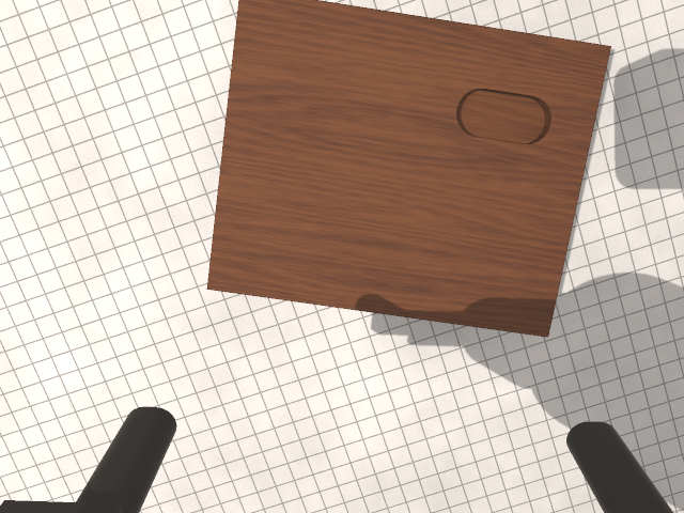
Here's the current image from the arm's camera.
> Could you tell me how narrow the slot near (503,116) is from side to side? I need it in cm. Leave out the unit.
2
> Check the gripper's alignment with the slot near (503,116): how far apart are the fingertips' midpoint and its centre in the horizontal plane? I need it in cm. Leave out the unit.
11
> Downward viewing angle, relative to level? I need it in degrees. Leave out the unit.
80
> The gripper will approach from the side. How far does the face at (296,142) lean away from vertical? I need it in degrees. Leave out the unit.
90
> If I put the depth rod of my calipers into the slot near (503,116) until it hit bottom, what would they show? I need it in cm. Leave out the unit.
1
